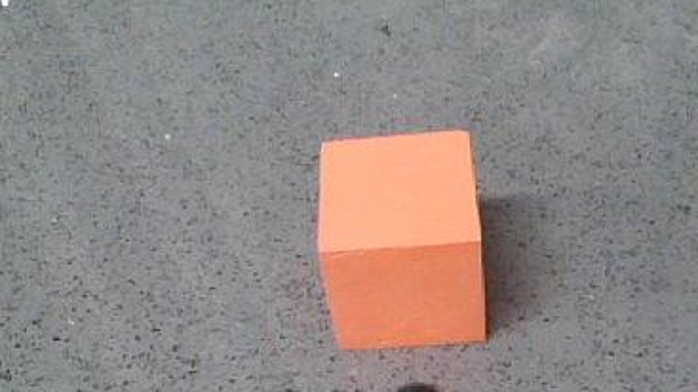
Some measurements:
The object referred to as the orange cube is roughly 83 mm long.
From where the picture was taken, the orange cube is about 335 mm away.
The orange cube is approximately 58 mm in width.
